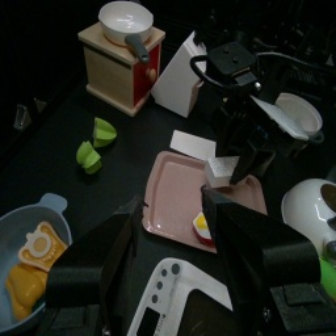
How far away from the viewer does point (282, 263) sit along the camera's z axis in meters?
0.07

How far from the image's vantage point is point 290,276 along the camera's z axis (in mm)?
72

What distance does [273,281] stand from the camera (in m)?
0.07

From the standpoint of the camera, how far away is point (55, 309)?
6.9 centimetres

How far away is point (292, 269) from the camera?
0.07 meters

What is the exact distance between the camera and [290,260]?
0.237 ft

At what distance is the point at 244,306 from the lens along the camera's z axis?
0.10 m

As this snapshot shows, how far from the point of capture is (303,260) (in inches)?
2.85

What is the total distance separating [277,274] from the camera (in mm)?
71
